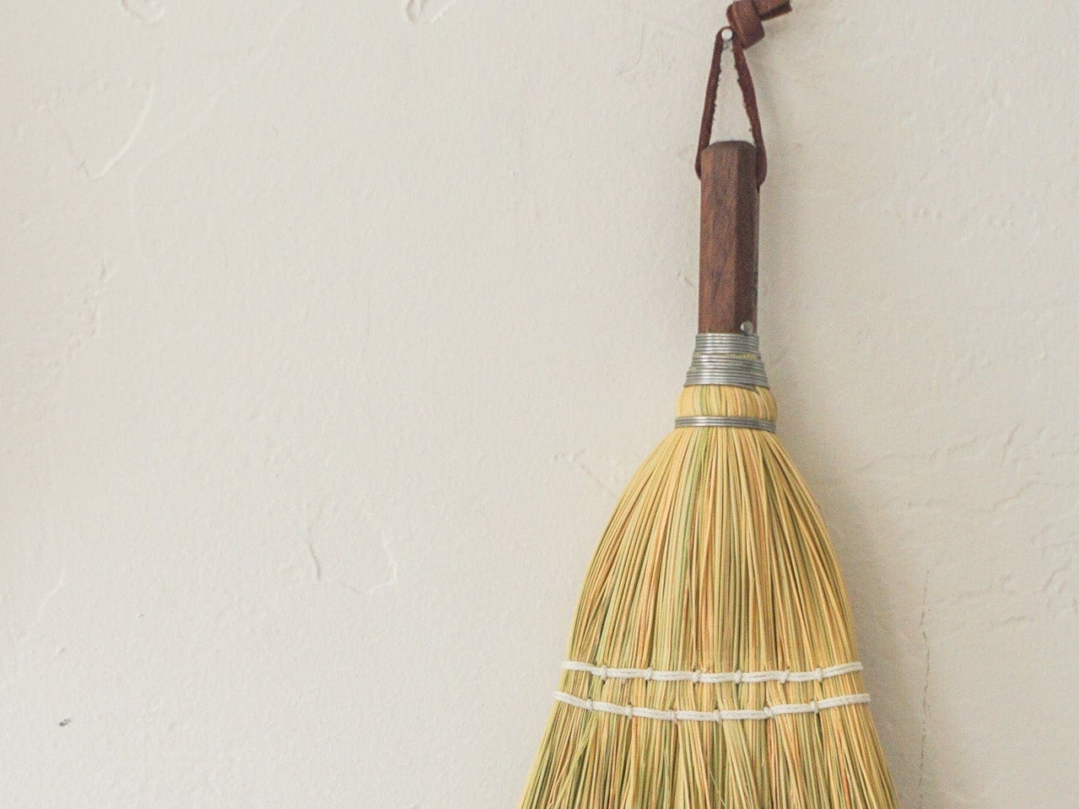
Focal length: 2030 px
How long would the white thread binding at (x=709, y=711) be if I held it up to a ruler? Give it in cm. 10.0
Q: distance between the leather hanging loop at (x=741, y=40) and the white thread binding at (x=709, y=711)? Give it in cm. 22.2
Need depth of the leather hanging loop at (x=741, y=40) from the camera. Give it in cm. 67.2
